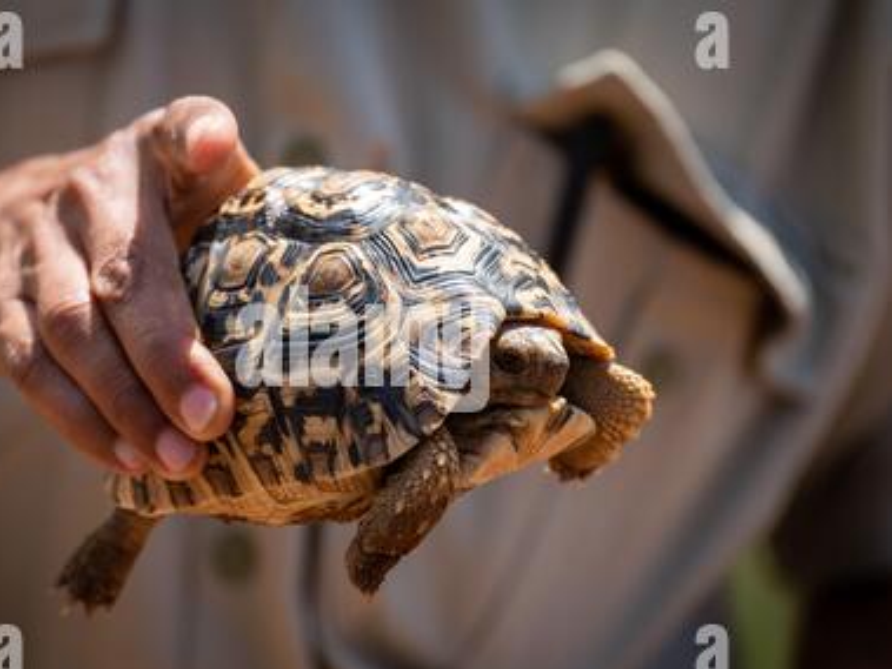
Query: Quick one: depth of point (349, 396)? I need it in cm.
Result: 53.5cm
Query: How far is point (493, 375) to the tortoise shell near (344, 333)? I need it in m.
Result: 0.038m
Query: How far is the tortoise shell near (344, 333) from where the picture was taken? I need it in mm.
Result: 543mm
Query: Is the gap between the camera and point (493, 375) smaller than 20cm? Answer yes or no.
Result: No
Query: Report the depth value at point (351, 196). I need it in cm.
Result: 56.0cm
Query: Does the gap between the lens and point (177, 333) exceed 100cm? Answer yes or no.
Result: No
